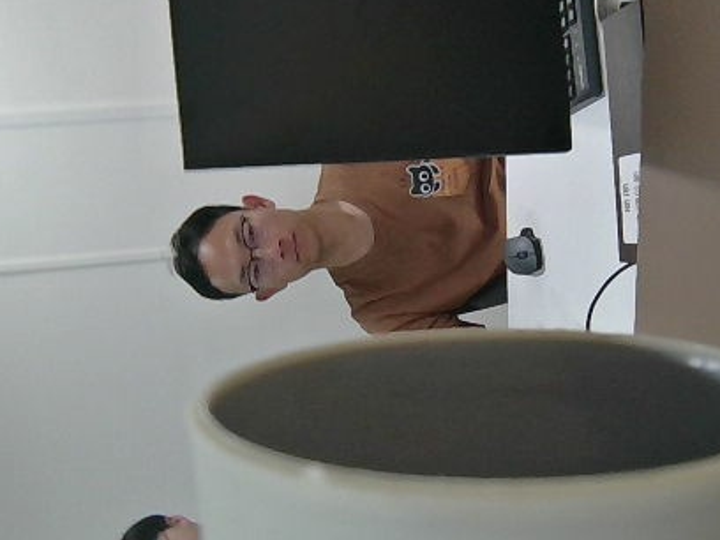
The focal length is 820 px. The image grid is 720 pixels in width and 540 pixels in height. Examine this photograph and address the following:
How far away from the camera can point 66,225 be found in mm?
2481

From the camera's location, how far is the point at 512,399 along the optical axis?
0.495 ft

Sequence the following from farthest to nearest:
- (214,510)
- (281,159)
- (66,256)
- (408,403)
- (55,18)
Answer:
(66,256) > (55,18) > (281,159) > (408,403) > (214,510)

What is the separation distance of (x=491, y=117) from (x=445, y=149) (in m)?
0.048

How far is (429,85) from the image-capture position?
66.1 centimetres

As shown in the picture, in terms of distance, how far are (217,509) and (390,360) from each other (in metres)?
0.059

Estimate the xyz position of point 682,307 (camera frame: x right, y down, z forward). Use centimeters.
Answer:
(23.5, 2.8, 58.0)

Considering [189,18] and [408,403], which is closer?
[408,403]

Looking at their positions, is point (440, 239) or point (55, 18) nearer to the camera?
point (440, 239)

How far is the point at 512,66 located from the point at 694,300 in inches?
9.77

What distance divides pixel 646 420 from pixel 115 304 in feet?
8.292

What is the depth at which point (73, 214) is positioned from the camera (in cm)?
247.7

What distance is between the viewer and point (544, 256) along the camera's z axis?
1.177 m

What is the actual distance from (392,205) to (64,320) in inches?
55.72

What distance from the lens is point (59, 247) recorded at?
249.5 centimetres

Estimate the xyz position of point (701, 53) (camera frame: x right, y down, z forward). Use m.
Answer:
(0.224, -0.142, 0.523)

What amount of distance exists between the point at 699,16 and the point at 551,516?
52.2cm

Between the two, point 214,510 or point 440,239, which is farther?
point 440,239

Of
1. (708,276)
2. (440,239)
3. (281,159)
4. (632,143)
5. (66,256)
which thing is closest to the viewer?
(708,276)

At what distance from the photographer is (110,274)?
252.5 cm

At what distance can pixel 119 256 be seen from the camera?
2.516m

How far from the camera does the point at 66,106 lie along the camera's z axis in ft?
7.893

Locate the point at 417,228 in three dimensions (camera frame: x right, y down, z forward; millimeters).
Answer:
(108, -78, 1535)
